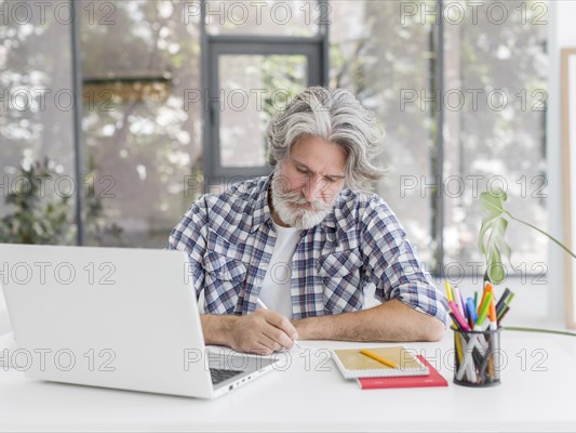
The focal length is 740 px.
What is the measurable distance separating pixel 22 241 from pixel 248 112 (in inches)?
73.3

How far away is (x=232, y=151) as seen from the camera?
543 centimetres

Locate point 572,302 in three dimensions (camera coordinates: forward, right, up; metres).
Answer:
(4.06, 1.56, -0.47)

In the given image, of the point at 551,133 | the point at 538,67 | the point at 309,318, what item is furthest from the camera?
the point at 538,67

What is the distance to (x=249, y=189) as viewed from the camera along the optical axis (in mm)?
2352

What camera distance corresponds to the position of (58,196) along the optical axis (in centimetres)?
534

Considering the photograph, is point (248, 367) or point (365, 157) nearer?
point (248, 367)

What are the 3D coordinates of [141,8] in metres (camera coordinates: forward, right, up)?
(5.67, -1.12, 1.59)

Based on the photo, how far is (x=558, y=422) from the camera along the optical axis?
3.84 feet

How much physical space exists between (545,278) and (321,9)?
2.45 metres

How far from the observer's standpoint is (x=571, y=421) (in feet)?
3.85

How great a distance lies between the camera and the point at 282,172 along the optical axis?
85.7 inches

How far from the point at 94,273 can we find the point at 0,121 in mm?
4626

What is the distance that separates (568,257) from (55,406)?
3391 millimetres

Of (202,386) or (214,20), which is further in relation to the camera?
(214,20)

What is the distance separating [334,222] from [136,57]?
3.92 m

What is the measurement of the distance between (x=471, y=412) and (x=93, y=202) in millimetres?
4781

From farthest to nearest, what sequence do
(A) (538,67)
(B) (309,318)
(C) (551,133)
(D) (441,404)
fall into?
(A) (538,67), (C) (551,133), (B) (309,318), (D) (441,404)

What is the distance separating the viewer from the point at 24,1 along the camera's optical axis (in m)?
5.50

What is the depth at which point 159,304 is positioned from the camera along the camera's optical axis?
1238mm

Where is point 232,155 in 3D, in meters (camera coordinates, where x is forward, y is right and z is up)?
(5.42, -0.40, 0.45)

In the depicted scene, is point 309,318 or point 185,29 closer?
point 309,318

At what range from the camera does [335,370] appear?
4.83ft
